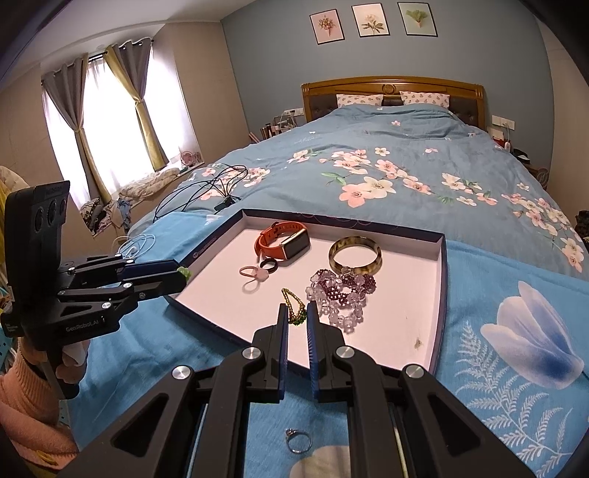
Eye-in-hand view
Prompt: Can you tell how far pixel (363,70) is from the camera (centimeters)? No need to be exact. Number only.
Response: 154

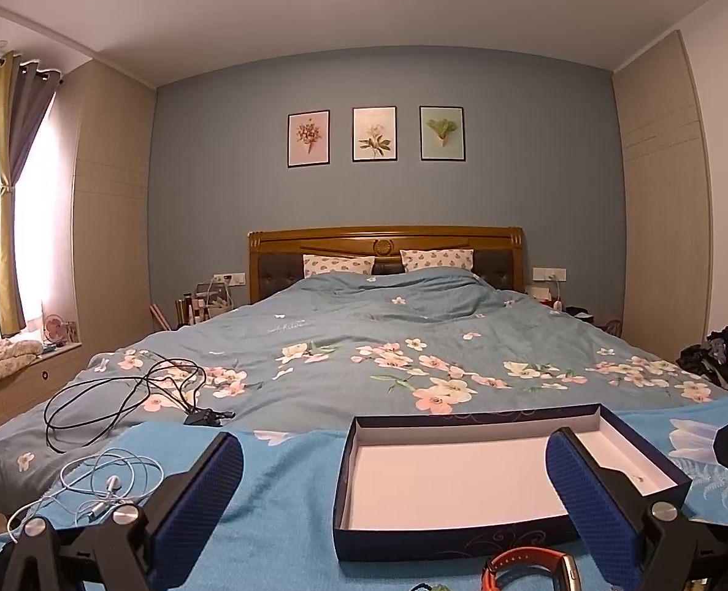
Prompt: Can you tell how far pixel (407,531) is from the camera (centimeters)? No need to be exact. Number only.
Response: 21

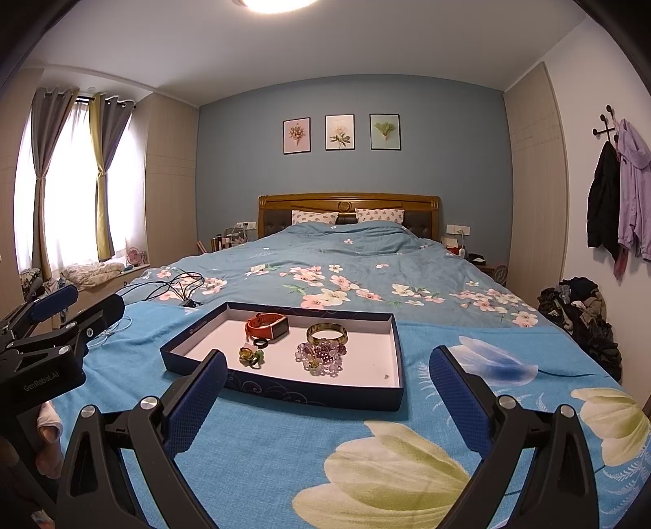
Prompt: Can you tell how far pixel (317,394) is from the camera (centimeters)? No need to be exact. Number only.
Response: 23

